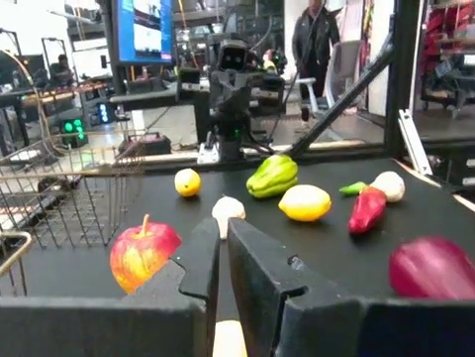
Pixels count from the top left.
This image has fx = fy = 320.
Which of the lemon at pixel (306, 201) or the red apple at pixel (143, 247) would come nearer the other if slid rightward in the camera's view? the red apple
To move the lemon onto the spot of the red apple by the shortest path, which way does it go in the image, left or right? left
